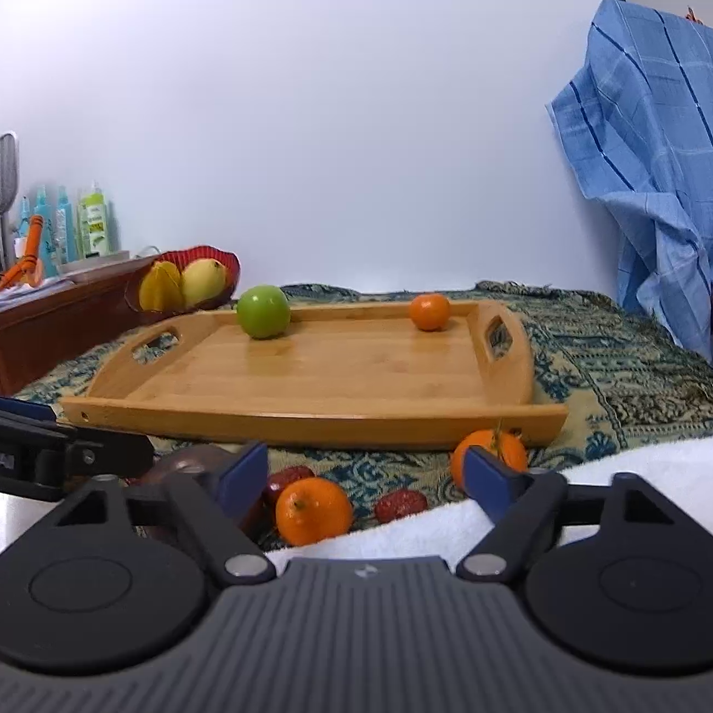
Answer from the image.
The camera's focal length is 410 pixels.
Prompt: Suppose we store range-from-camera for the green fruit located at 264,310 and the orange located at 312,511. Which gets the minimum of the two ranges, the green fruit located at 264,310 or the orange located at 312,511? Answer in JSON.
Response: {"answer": "the orange"}

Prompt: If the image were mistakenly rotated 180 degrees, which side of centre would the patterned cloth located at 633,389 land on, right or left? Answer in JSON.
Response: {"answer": "left"}

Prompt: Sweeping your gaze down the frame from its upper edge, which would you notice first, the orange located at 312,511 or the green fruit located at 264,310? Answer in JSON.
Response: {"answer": "the green fruit"}

